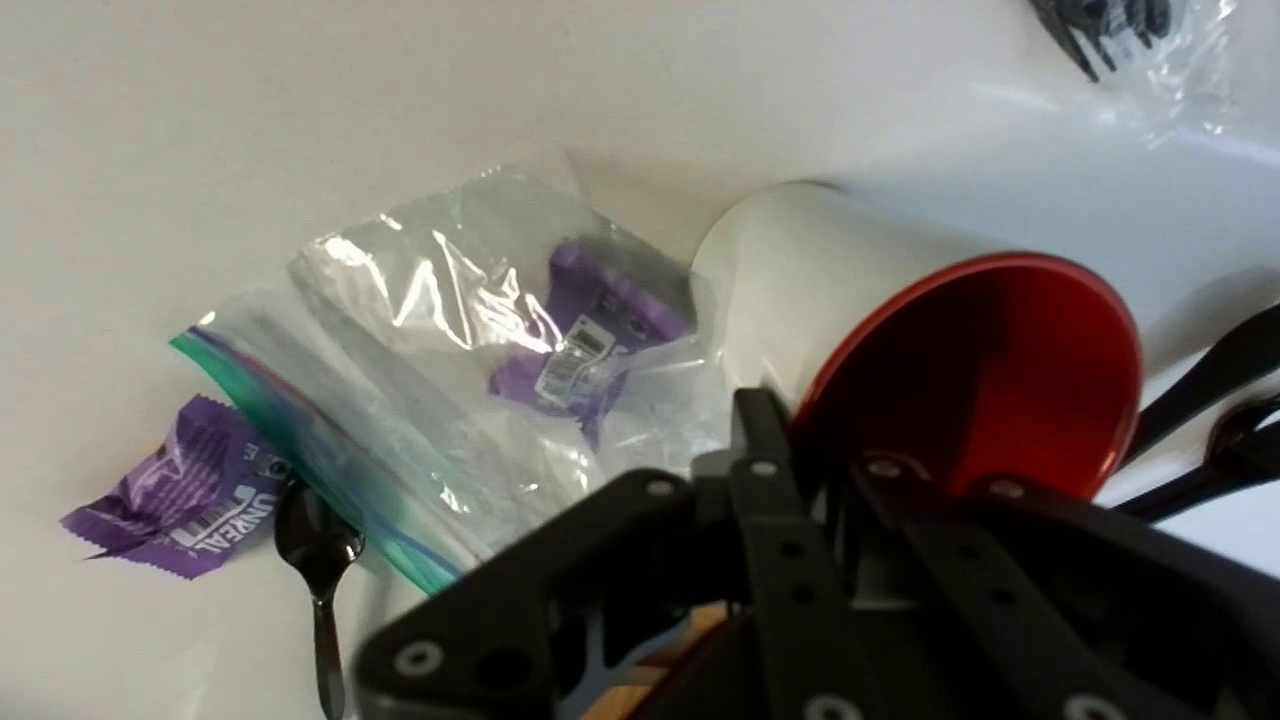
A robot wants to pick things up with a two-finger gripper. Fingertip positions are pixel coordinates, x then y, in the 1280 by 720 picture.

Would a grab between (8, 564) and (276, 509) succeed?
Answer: No

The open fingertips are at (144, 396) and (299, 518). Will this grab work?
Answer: Yes

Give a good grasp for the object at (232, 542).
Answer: [[146, 572], [227, 379]]

